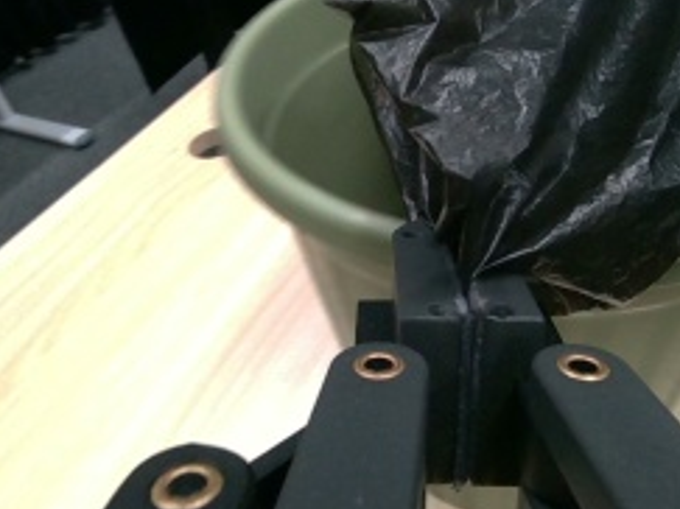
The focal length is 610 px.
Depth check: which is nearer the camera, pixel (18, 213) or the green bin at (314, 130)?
the green bin at (314, 130)

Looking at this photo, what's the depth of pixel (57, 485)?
around 33.4 cm

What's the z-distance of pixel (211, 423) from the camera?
around 34.4 cm

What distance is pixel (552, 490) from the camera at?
around 7.2 cm

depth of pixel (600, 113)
around 9.2 cm

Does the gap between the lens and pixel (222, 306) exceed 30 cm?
yes

